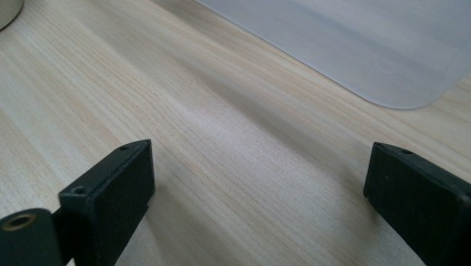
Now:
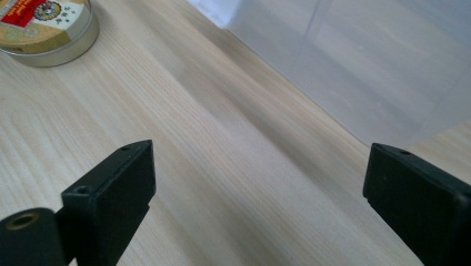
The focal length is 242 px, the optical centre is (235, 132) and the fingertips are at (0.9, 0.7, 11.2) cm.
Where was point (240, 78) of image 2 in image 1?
[199, 42]
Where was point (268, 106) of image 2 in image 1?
[237, 71]
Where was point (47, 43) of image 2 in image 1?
out of view
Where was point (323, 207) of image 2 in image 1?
[328, 195]
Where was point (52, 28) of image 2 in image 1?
out of view
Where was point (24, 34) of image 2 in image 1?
out of view
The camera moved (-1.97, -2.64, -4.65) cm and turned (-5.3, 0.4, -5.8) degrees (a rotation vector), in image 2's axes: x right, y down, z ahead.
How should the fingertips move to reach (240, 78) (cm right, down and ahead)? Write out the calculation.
In image 1: (199, 42)
Lens distortion: small
Corrected for the turn = (199, 42) rotated by (5.3, -0.4, 5.8) degrees = (207, 12)
Disparity in y = 12 − 78 = -66 px
Pixels from centre = 12 − 132 = -120 px
Depth = (focal length × move down − pixels from centre × move ahead) ÷ disparity = (242 × (-2.64) − (-120) × (-4.65)) ÷ (-66) = (-638.88 − 558) ÷ (-66) = -1196.88 ÷ (-66) = 18.1 cm
Right of the camera = (x − centre x) × depth ÷ focal length = (240 − 235) × 18.1 ÷ 242 = 0.4 cm
Down from the camera = (y − centre y) × depth ÷ focal length = (78 − 132) × 18.1 ÷ 242 = -4.0 cm
From the fingertips = (right, down, depth) − fingertips = (0.4, -4.0, 18.1) − (0.9, 0.7, 11.2) = (-0.5, -4.7, 6.9) cm
If I closed now, would that point be between the fingertips? no
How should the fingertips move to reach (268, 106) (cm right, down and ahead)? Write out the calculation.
In image 1: (237, 71)
Lens distortion: small
Corrected for the turn = (237, 71) rotated by (5.3, -0.4, 5.8) degrees = (243, 47)
Disparity in y = 47 − 106 = -59 px
Pixels from centre = 47 − 132 = -85 px
Depth = (focal length × move down − pixels from centre × move ahead) ÷ disparity = (242 × (-2.64) − (-85) × (-4.65)) ÷ (-59) = (-638.88 − 395.25) ÷ (-59) = -1034.13 ÷ (-59) = 17.5 cm
Right of the camera = (x − centre x) × depth ÷ focal length = (268 − 235) × 17.5 ÷ 242 = 2.4 cm
Down from the camera = (y − centre y) × depth ÷ focal length = (106 − 132) × 17.5 ÷ 242 = -1.9 cm
From the fingertips = (right, down, depth) − fingertips = (2.4, -1.9, 17.5) − (0.9, 0.7, 11.2) = (1.5, -2.6, 6.3) cm
If I closed now, would that point be between the fingertips? no
